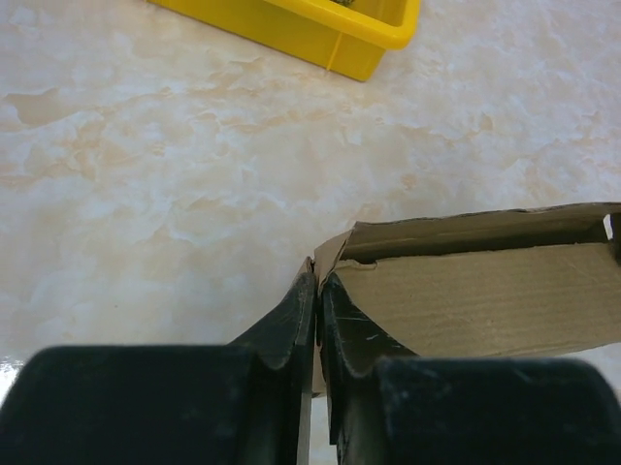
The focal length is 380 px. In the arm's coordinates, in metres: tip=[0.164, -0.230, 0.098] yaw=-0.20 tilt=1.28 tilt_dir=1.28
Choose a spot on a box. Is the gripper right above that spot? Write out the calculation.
Box: pixel (343, 39)
Where the gripper would land: (277, 321)
Error right in the picture: about 0.034 m
Error up in the picture: about 0.200 m
Picture right, in the arm's axes = (cos(yaw), sin(yaw)) = (cos(-0.20), sin(-0.20)) = (0.980, -0.199)
Picture up, in the arm's axes = (-sin(yaw), cos(yaw)) = (0.199, 0.980)
Move = error right * picture right + error up * picture up = 0.034 * (0.980, -0.199) + 0.200 * (0.199, 0.980) = (0.073, 0.189) m
Goal = tip + move = (0.164, -0.230) + (0.073, 0.189) = (0.237, -0.041) m
Length of the move = sqrt(0.073^2 + 0.189^2) = 0.203 m
Lined up (within 0.02 m)? 0.203 >= 0.02, so no
